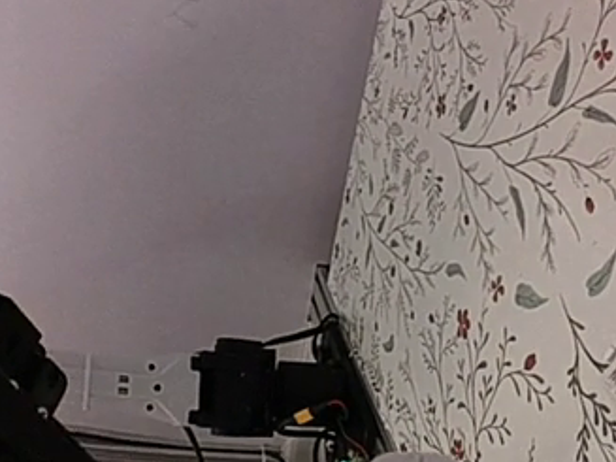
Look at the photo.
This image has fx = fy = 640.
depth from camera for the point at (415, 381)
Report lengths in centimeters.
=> 44.5 centimeters
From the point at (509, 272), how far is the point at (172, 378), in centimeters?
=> 31.8 centimeters
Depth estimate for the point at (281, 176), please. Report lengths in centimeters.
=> 75.1 centimeters
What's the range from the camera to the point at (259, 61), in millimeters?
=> 699 millimeters
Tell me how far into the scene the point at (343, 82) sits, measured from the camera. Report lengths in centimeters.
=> 71.7 centimeters
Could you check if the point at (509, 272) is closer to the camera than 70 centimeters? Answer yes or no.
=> yes
